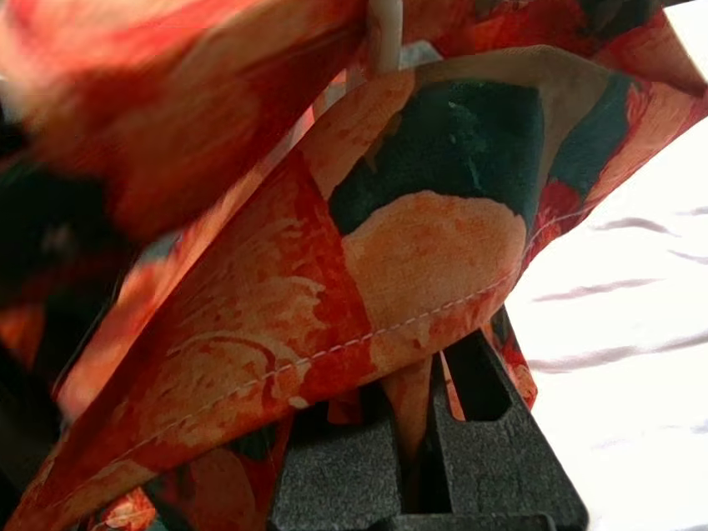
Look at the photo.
> What's the distance from my viewpoint to the spot at column 678, row 447?
29.9 cm
> Do you think the spot at column 613, row 314 or the spot at column 608, row 458 is closer to the camera?
The spot at column 608, row 458
> Along the viewing direction, how far away is the spot at column 695, row 368?
32.8 cm
> distance camera the spot at column 559, row 292
40.2 cm
> How far from the spot at column 608, row 458 is the spot at column 678, row 447?
3.8 cm
> How far apart, point to point, are the spot at column 643, row 325 and the spot at column 678, row 203?
12.9 cm
> If I'm looking through this camera, how far away is the spot at column 678, row 203?
43.0 cm
> what is distance of the spot at column 643, row 325 to the camera
36.2 cm
